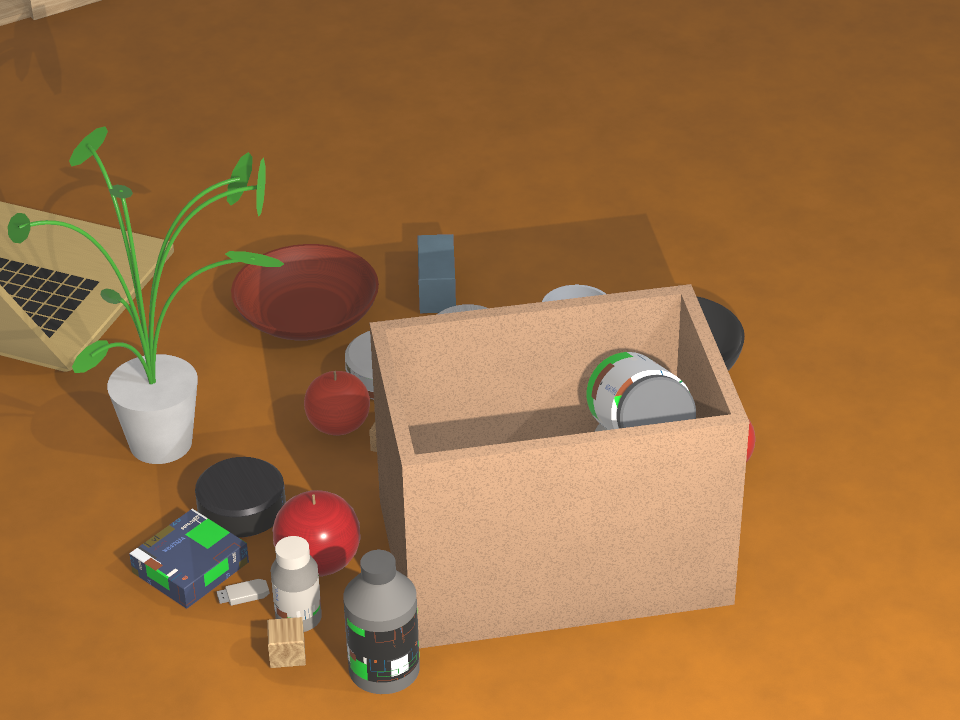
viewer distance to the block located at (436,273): 7.7ft.
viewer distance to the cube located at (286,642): 6.4ft.
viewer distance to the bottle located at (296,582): 6.4ft.
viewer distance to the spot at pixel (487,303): 7.8ft.
